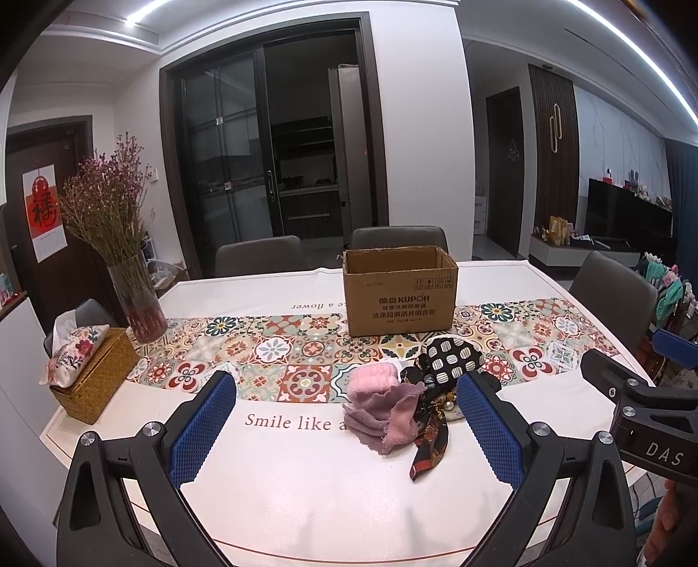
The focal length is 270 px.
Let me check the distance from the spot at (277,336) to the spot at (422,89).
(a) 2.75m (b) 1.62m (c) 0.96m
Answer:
b
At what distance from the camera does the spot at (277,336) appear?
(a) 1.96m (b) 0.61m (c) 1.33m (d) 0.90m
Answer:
b
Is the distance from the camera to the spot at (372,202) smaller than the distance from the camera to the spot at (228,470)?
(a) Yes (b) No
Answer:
b
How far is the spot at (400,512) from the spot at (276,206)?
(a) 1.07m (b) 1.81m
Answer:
b
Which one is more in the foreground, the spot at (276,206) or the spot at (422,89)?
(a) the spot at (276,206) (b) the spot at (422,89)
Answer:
b
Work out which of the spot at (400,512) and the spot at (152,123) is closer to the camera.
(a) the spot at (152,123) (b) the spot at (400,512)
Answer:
b
